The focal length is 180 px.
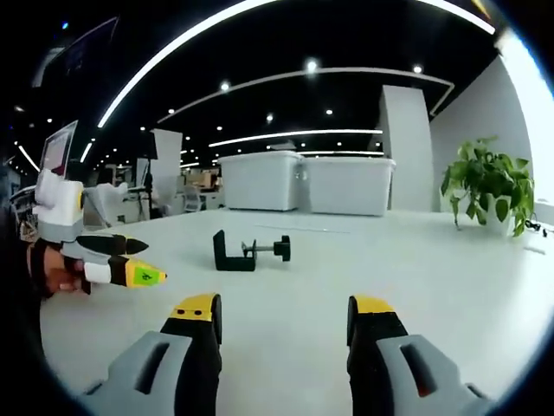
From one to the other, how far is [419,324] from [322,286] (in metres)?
0.121

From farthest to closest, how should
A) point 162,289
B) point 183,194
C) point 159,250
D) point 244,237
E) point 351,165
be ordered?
point 183,194
point 351,165
point 244,237
point 159,250
point 162,289

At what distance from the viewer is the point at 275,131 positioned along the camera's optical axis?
15.790 feet

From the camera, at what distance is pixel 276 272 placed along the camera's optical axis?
0.784 feet

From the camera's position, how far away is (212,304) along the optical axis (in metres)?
0.089

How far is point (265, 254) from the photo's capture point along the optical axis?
0.307 meters

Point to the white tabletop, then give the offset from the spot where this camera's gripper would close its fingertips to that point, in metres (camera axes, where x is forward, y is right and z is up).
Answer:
[407,277], offset (0.064, 0.152, -0.037)

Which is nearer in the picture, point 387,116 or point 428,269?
point 428,269

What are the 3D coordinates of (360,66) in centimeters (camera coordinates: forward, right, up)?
(210.5, 123.2, 231.1)

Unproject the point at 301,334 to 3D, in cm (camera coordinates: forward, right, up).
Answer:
(12.0, 1.4, -10.1)

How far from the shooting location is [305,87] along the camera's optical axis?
3.144 m

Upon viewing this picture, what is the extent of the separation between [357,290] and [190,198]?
3566mm

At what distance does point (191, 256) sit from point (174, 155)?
527.3 cm

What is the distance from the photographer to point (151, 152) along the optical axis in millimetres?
1583

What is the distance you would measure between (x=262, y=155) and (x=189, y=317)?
795mm

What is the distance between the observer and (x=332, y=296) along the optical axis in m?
0.175

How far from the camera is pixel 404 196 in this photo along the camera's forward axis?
2251mm

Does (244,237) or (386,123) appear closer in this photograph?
(244,237)
